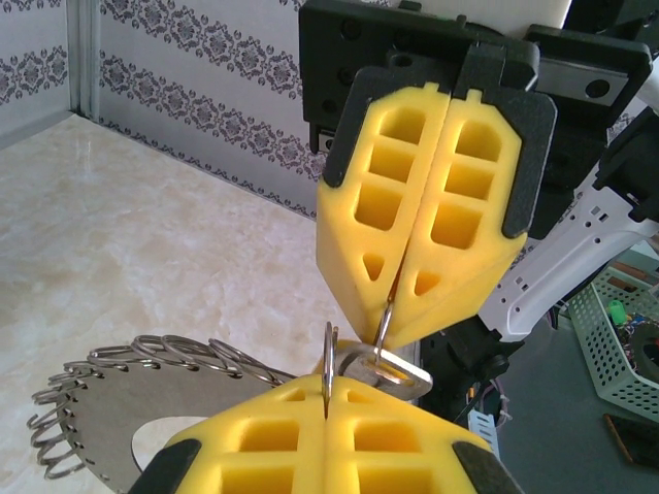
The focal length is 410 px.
The range from the camera to the green basket at <619, 340> is 72.3 centimeters.
The range from the camera to the point at <164, 43> is 70.7 centimeters.
The range from the camera to the flat grey disc at <98, 422> is 13.5 centimeters.
The range from the camera to the point at <272, 31> is 66.1 centimeters.
The range from the camera to the point at <371, 123> is 10.5 centimeters.
